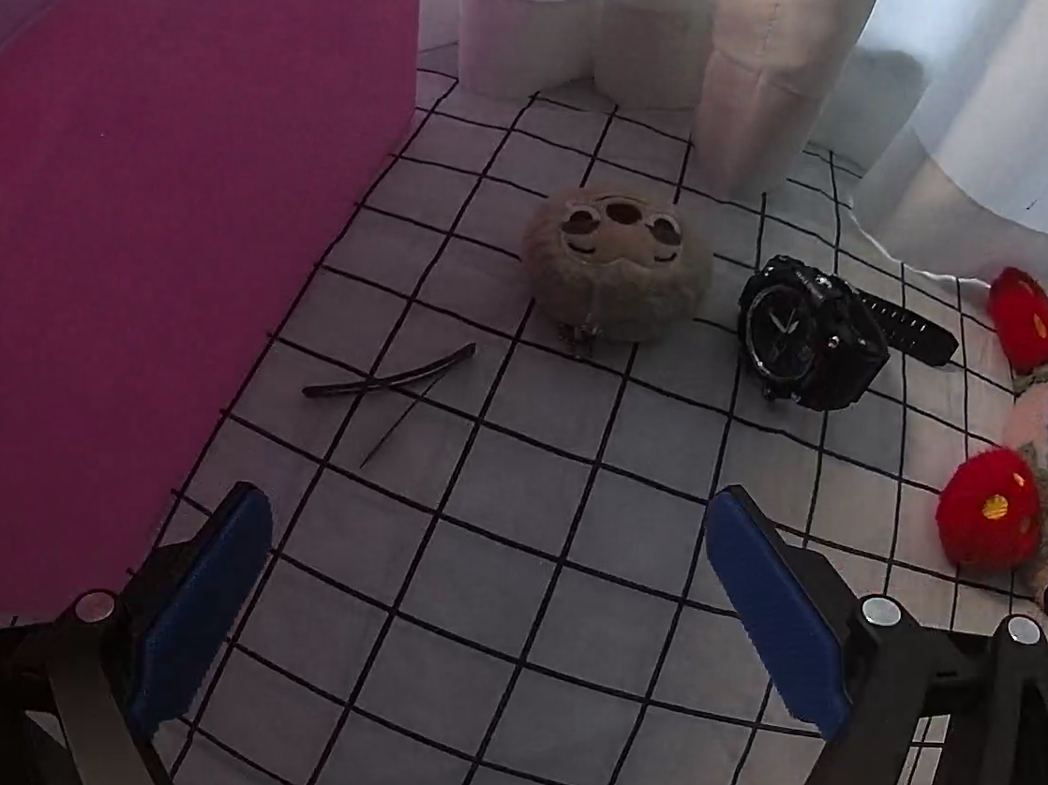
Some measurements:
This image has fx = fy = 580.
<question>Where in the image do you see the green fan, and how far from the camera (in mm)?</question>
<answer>can't see any green fan</answer>
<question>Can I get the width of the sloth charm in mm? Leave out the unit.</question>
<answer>74</answer>
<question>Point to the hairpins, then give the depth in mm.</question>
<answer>(395,379), 221mm</answer>
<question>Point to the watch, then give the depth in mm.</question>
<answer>(816,342), 188mm</answer>
